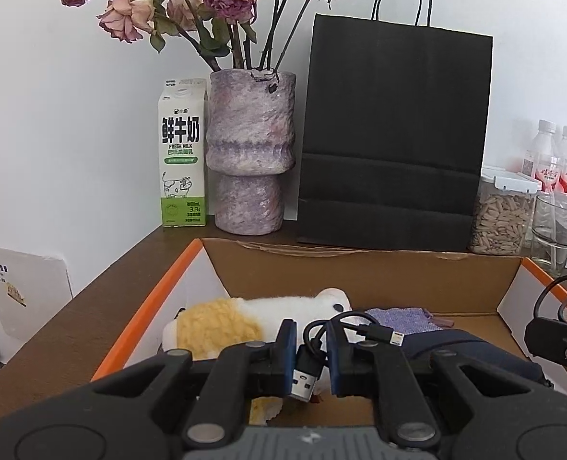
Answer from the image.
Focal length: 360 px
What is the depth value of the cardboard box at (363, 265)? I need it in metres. 0.322 metres
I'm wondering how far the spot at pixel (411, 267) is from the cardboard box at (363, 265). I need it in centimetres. 4.6 centimetres
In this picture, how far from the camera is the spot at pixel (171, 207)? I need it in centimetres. 55.2 centimetres
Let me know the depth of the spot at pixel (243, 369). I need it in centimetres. 8.6 centimetres
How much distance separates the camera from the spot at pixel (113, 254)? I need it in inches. 28.5 inches
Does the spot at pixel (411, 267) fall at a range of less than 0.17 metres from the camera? no
